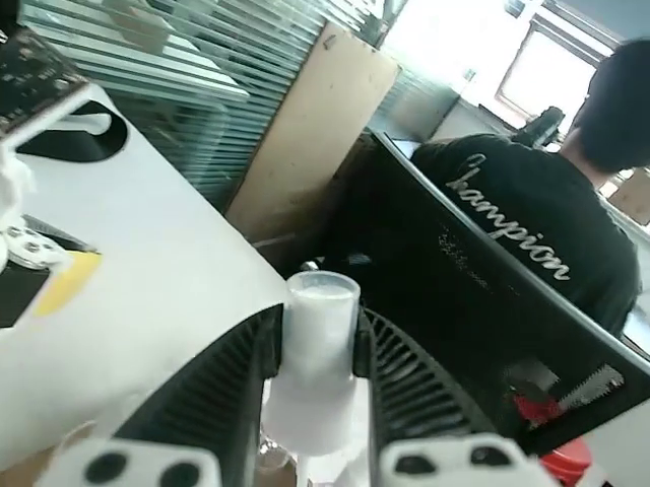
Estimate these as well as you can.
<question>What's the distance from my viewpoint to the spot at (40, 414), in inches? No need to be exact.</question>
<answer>13in</answer>
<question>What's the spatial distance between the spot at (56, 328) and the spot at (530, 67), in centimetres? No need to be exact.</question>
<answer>206cm</answer>
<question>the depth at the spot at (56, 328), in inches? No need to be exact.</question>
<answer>15in</answer>
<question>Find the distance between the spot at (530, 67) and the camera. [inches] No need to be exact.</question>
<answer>76in</answer>
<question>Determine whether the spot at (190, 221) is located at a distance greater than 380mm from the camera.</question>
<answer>Yep</answer>
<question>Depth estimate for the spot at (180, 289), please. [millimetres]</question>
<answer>501mm</answer>
